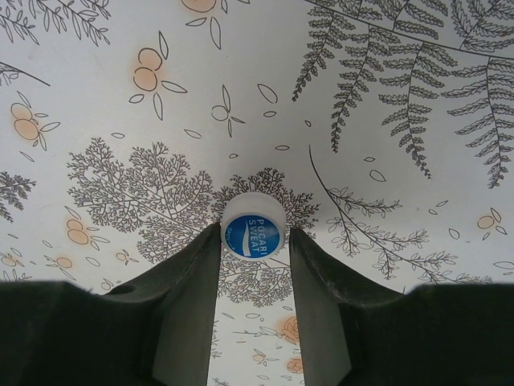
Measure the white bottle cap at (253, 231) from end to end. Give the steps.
Actual size ~ 3.2 cm
Endpoints: (253, 192), (253, 260)
Size in the image = 260 - 192 = 68 px
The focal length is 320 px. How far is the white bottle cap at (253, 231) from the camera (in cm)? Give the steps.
Depth = focal length * actual size / size in the image = 320 * 3.2 / 68 = 15.1 cm
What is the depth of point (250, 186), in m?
0.145
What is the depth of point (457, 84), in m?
0.117
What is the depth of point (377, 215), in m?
0.149
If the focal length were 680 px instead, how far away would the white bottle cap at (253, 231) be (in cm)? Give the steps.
Depth = focal length * actual size / size in the image = 680 * 3.2 / 68 = 32.0 cm
